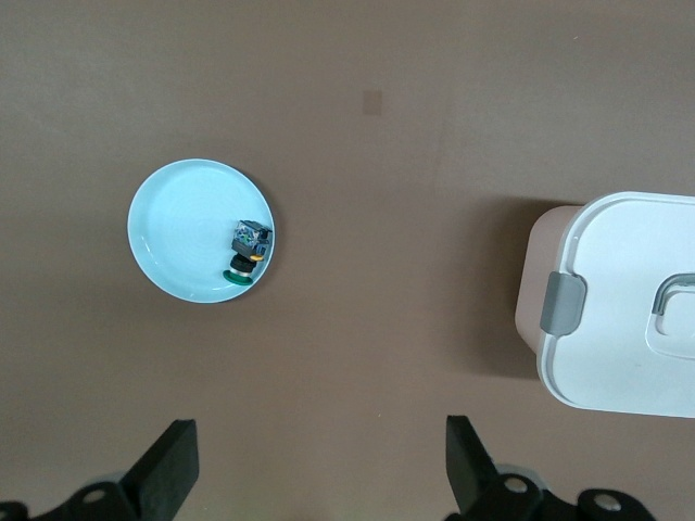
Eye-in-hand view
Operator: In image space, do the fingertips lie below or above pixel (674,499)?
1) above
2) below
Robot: 1) above
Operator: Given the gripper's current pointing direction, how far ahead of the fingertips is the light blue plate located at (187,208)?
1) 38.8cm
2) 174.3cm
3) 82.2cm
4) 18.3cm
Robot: 1) 38.8cm
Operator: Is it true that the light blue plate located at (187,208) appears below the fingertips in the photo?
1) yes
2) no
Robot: 2) no
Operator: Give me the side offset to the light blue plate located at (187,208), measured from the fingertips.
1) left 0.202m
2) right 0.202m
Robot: 1) left 0.202m
